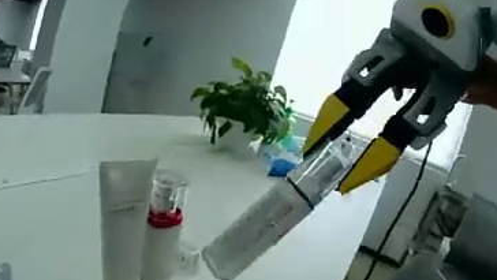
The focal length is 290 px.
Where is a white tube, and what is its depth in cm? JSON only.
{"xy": [126, 180], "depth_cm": 23.2}
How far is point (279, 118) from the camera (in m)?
1.071
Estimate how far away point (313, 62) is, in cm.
244.8
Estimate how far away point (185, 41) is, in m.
3.072
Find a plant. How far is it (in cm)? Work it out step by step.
Position in the image: (247, 101)
Edges: (218, 80), (271, 143)
Size in the image = sqrt((271 - 218)**2 + (143 - 80)**2) = 82 px
Physical size ~ 32.2 cm
Distance = focal length * physical size / size in the image = 290 * 32.2 / 82 = 113.9 cm
